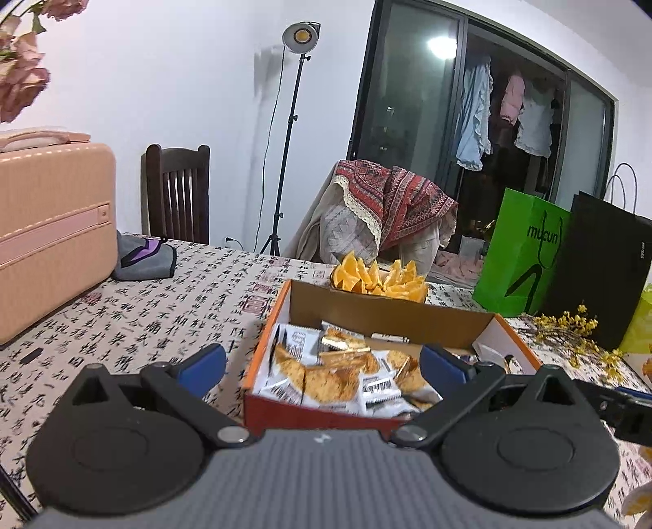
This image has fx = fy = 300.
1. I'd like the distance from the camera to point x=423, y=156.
6.2 feet
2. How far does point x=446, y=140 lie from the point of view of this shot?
5.9 feet
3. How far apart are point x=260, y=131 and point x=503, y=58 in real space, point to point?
7.3 feet
